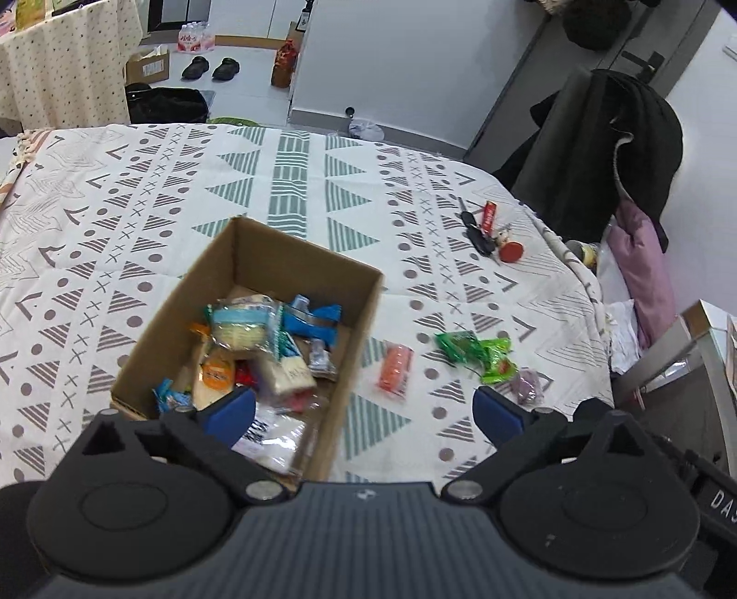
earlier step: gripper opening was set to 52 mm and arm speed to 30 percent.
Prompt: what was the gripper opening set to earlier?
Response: 52 mm

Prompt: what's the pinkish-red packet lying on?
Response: it's lying on the patterned cloth, to the right of the cardboard box.

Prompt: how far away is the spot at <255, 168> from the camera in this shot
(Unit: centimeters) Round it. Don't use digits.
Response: Fifty centimetres

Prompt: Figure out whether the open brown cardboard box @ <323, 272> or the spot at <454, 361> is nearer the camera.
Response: The open brown cardboard box @ <323, 272>

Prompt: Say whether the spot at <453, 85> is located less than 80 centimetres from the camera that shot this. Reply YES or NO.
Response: NO

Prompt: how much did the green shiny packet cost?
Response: can't tell from the photo

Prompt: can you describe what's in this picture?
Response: a robot with two black arms faces a table or bed covered in a patterned white cloth, with a box of packaged items, a few loose packets, and dark clothing off to the right.

